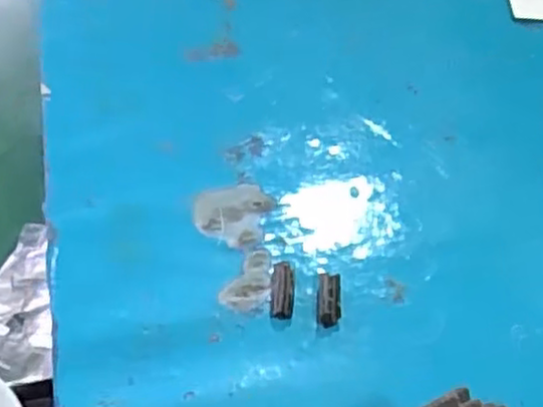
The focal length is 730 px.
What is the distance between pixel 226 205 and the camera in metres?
0.338

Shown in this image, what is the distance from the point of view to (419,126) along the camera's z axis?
1.208 ft

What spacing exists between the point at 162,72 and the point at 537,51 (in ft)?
0.661

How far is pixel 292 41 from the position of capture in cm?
39.1

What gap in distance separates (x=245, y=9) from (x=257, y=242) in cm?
14.5

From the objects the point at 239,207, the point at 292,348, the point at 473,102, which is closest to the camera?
the point at 292,348

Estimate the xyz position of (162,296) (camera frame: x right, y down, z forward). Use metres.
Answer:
(-0.047, 0.040, 0.319)

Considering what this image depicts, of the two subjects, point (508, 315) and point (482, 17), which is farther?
point (482, 17)

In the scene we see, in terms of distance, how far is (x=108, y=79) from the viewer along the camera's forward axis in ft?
1.251

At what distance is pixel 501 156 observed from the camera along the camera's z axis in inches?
14.12

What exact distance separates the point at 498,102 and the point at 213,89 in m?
0.149

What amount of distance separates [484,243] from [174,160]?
0.501 feet

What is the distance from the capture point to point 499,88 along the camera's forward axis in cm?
37.8

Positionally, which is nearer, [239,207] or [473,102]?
[239,207]

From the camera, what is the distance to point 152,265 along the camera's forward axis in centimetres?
32.9

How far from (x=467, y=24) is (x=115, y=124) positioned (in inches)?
7.70

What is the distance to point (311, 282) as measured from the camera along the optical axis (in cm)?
31.7

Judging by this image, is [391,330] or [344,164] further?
[344,164]

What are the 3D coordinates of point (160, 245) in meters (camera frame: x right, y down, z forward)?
(-0.050, 0.019, 0.333)

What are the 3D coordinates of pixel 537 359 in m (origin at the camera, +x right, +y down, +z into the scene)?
(0.112, 0.066, 0.302)

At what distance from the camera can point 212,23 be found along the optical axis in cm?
40.1

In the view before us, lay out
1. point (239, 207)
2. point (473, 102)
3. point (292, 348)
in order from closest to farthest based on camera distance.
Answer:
point (292, 348)
point (239, 207)
point (473, 102)

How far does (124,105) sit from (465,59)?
0.181m
